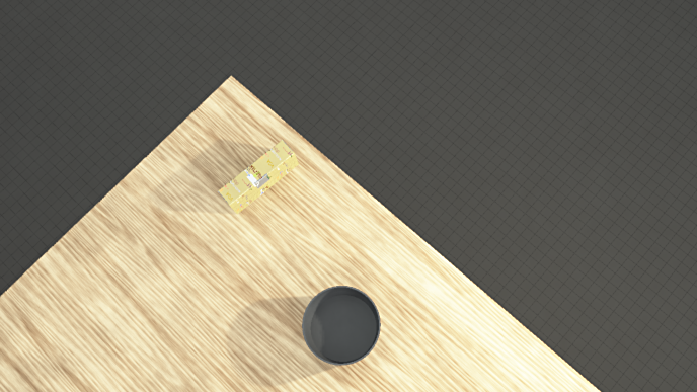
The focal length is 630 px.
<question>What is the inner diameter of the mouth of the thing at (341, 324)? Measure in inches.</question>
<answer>3.7 in.</answer>
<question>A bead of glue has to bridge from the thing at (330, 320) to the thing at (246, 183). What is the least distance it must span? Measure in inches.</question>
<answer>6.7 in.</answer>
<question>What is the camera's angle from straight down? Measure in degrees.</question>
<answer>17 deg.</answer>
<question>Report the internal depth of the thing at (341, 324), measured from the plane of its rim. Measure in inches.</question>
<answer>1.6 in.</answer>
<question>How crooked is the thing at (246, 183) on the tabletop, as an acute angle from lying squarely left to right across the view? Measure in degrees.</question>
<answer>40 deg.</answer>
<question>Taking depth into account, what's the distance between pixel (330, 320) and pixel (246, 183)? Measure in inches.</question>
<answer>8.5 in.</answer>
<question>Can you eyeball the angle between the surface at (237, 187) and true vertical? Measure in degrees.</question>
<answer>90 deg.</answer>
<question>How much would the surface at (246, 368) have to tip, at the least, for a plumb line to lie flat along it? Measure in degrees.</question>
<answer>90 deg.</answer>
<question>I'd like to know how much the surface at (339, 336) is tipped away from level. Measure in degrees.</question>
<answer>0 deg.</answer>
